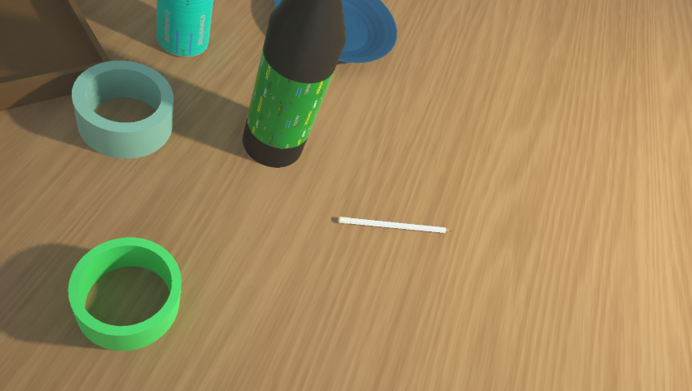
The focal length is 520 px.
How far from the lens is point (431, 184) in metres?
0.691

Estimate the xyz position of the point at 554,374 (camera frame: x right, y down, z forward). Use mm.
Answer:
(241, 207, 597)

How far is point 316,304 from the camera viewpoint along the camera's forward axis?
21.77 inches

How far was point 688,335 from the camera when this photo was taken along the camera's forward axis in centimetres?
69.0

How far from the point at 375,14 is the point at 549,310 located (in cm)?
51.3

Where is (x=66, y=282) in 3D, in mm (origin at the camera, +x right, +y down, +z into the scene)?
(-265, 82, 489)

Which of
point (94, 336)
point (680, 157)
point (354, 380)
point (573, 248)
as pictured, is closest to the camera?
point (94, 336)

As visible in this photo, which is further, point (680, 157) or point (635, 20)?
point (635, 20)

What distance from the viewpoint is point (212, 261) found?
54.2cm

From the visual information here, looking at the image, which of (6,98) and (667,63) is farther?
(667,63)

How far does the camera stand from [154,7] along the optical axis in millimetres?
705

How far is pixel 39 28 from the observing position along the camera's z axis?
2.055 feet

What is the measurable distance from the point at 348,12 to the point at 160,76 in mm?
353

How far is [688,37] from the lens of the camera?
1.142 m

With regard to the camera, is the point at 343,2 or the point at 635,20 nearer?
the point at 343,2

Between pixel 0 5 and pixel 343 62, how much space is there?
44.0cm

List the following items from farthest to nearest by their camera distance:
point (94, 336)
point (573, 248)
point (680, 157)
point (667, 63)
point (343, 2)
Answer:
point (667, 63) > point (680, 157) > point (343, 2) > point (573, 248) > point (94, 336)

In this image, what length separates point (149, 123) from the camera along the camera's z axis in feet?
1.806

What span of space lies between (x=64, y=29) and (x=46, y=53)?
0.046m

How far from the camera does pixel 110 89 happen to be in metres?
0.595

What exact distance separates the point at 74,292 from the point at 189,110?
0.273 m

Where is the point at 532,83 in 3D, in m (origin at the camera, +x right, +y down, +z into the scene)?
(0.317, -0.191, 0.878)

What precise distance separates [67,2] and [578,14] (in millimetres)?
923
